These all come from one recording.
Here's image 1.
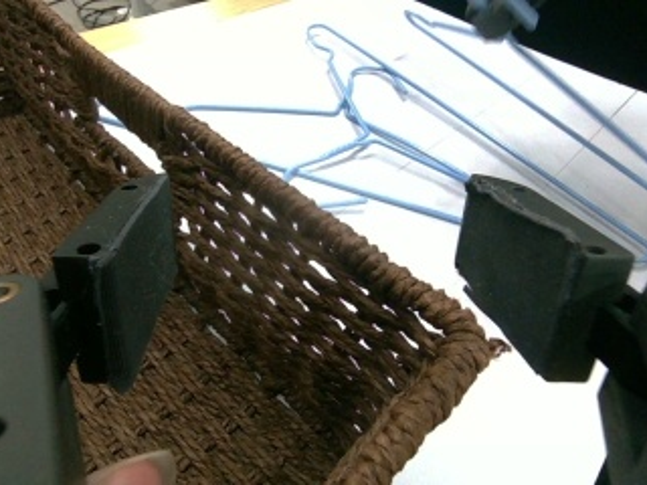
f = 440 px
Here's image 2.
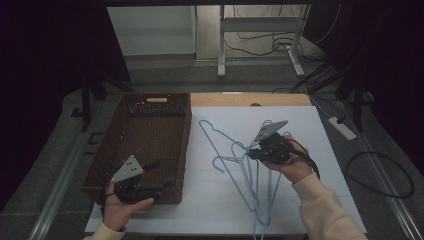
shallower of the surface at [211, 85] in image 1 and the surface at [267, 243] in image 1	The surface at [267, 243] in image 1.
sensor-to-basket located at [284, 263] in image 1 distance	16.5 cm.
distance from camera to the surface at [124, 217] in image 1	8.4 cm.
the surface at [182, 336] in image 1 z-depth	22.8 cm.
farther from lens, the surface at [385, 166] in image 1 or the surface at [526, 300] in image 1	The surface at [385, 166] in image 1.
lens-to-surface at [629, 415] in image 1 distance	7.3 cm.
